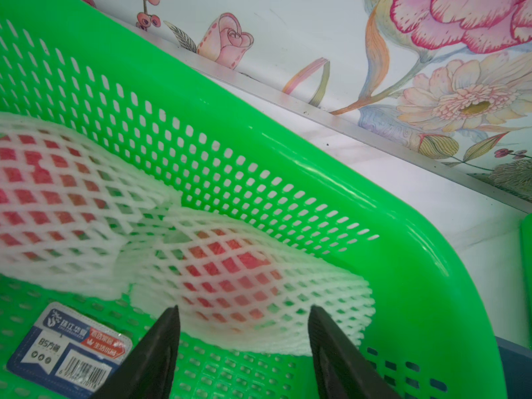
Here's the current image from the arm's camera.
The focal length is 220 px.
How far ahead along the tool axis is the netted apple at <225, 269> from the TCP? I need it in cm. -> 2.2
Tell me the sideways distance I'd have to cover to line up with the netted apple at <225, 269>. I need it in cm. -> left: 1.0
